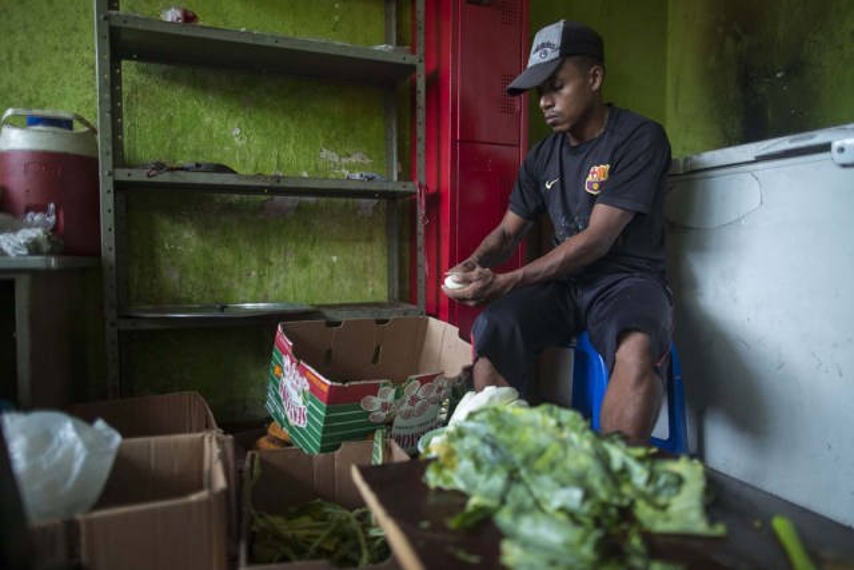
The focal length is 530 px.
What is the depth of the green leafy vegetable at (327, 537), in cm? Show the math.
Edges: (249, 530), (385, 536)
Actual size ≈ 30.7 cm
Size in the image = √((385 - 249)² + (536 - 530)²) = 136 px
Depth = focal length × actual size / size in the image = 530 × 30.7 / 136 = 119.6 cm
